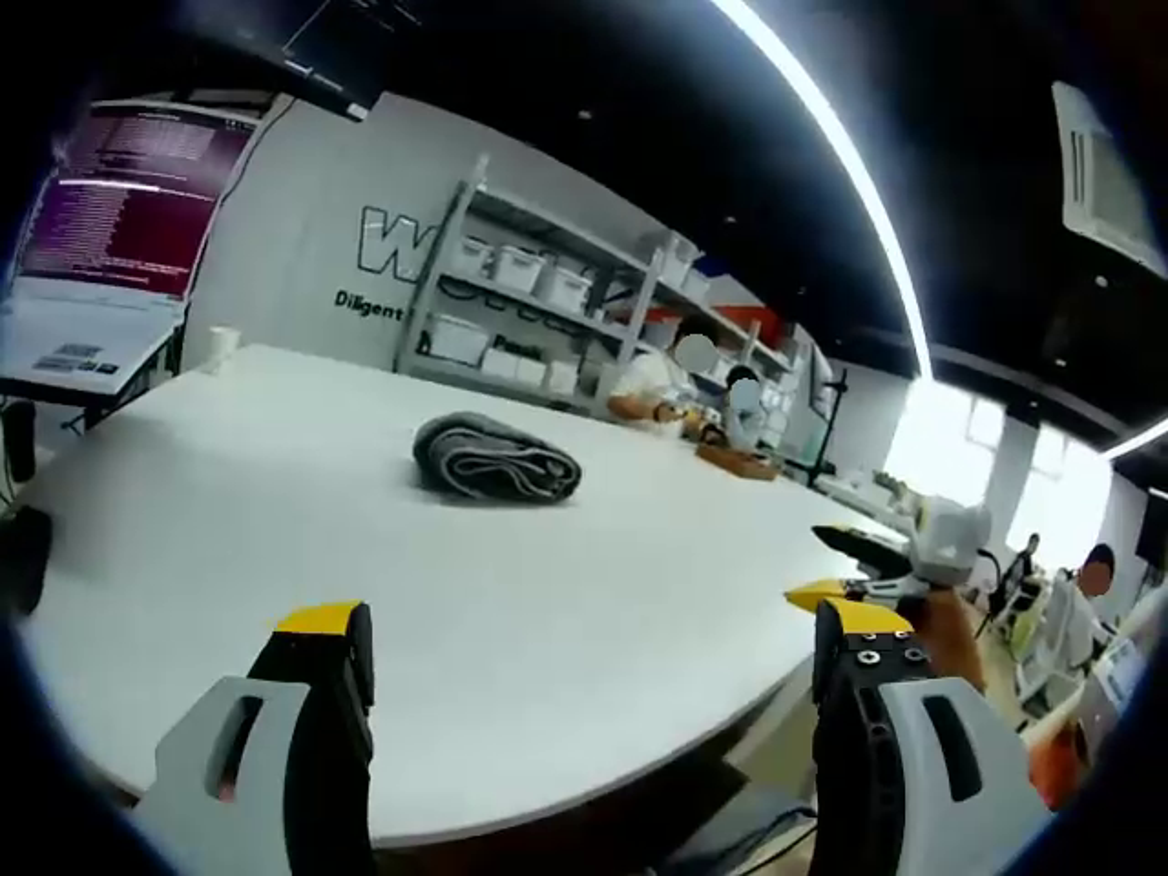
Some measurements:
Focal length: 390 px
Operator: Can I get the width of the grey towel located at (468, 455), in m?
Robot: Approximately 0.093 m.
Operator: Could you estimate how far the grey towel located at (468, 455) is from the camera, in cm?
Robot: The depth is 43.3 cm.
